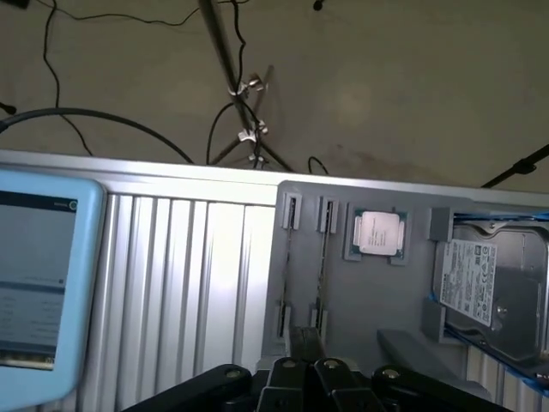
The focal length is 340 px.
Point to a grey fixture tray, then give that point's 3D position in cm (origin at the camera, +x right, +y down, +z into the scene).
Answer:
(403, 300), at (13.3, 9.3, 34.5)

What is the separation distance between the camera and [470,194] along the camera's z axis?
0.357m

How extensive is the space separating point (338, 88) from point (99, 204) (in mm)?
1082

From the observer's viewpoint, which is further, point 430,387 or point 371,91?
point 371,91

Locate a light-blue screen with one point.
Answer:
(38,284)

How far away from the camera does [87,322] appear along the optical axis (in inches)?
12.89

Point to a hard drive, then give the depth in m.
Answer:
[485,287], 0.258 m

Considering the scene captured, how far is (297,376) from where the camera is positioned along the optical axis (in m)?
0.099

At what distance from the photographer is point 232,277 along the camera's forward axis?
0.355m

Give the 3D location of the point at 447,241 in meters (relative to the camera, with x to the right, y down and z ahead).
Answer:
(0.162, 0.030, 0.314)

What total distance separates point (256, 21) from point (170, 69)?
36.3 cm

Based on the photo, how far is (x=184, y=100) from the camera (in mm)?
1209

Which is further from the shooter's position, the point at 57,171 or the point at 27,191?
the point at 57,171

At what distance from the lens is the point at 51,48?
121.4 cm

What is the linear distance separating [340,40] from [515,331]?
1.239 meters

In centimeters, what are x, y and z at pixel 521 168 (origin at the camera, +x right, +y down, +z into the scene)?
(57.6, -9.6, 77.8)

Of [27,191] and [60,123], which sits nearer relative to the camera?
[27,191]

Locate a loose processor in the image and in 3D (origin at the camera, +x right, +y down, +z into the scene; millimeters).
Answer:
[377, 233], at (102, 23, 335)

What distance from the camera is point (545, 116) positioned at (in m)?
1.234

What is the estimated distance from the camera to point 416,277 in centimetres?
34.6

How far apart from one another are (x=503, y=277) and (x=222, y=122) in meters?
1.084
